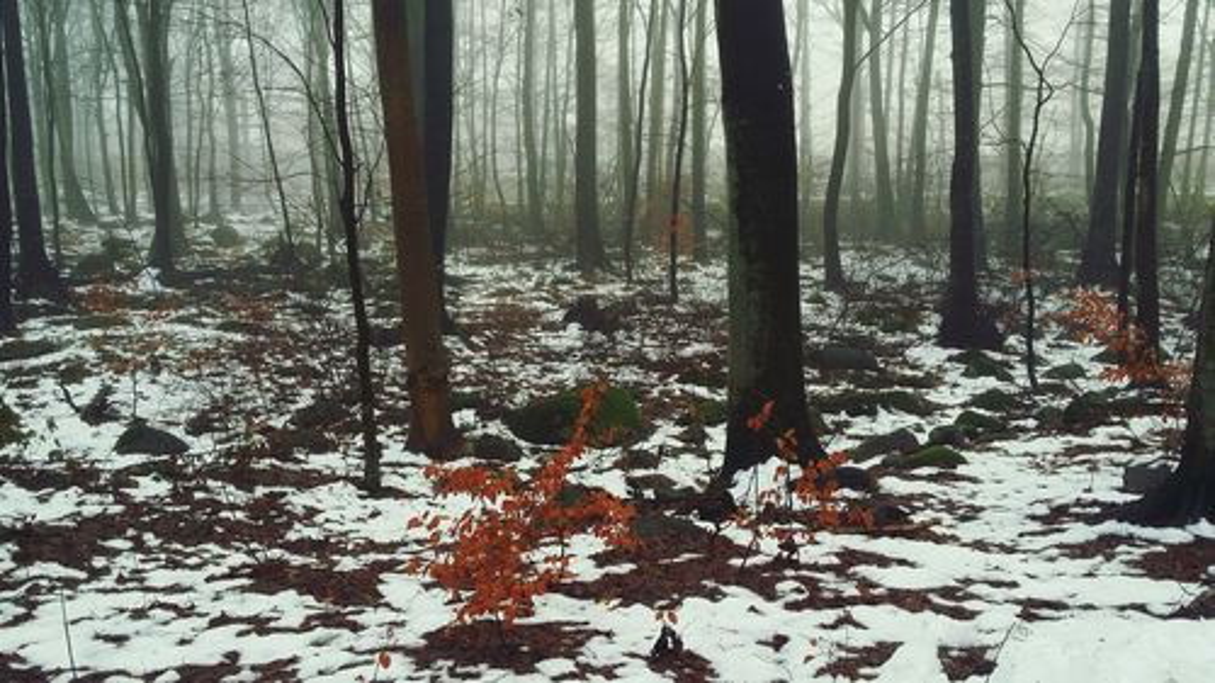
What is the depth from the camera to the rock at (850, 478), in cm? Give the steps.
Edges: (829, 474), (876, 481)
True span across the view ≈ 36.6 cm
Span in the image = √((876 − 829)² + (481 − 474)²) = 48 px
Focal length ≈ 960 px
Depth = focal length × true span / span in the image = 960 × 36.6 / 48 = 732.0 cm
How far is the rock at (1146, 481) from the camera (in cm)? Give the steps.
Edges: (1122, 473), (1170, 473)
True span across the view ≈ 33.5 cm
Span in the image = 1170 − 1122 = 48 px
Depth = focal length × true span / span in the image = 960 × 33.5 / 48 = 670.0 cm
